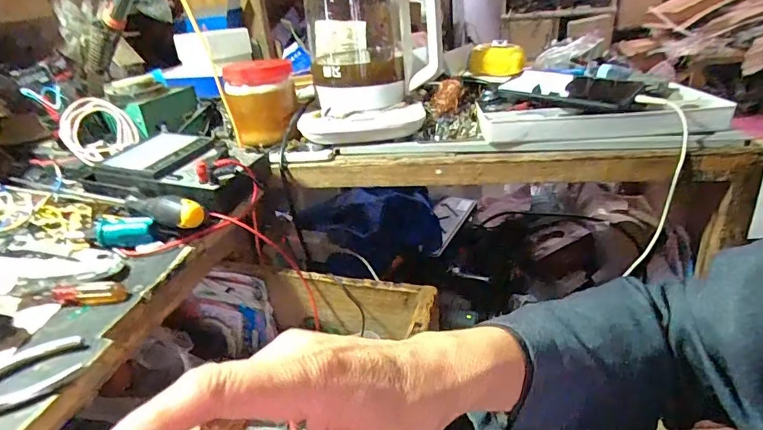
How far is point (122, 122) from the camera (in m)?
0.618
